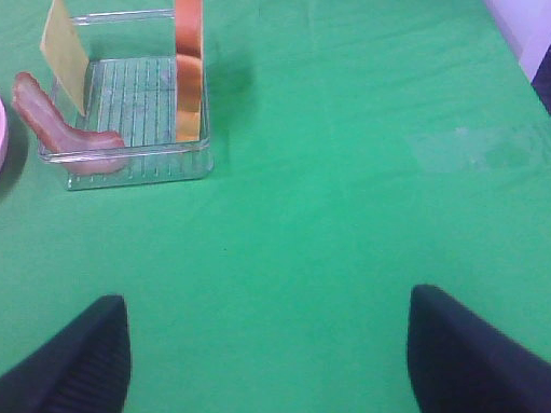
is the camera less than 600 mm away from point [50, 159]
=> yep
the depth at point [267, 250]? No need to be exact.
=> 414 mm
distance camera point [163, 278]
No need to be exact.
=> 399 mm
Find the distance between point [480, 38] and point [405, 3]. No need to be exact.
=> 94 mm
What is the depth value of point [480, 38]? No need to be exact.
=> 574 mm
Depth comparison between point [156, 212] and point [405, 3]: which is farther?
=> point [405, 3]
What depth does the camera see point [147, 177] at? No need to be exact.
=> 452 mm
